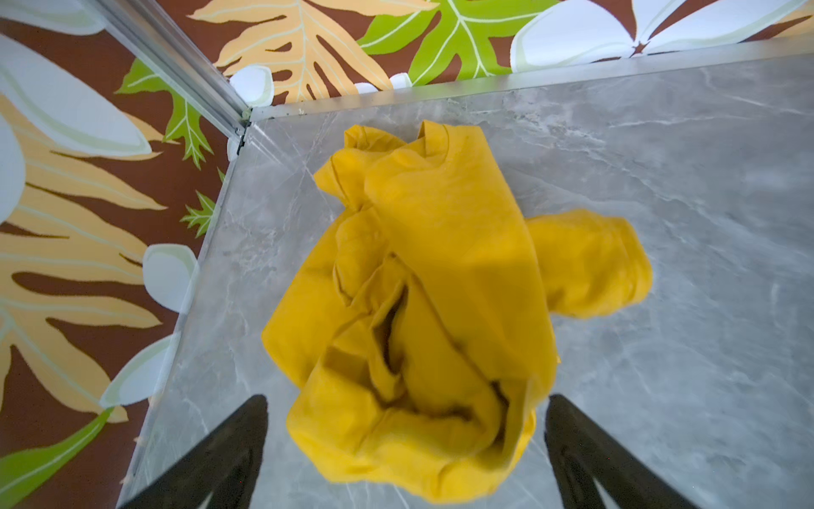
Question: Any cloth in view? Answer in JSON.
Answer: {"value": true}

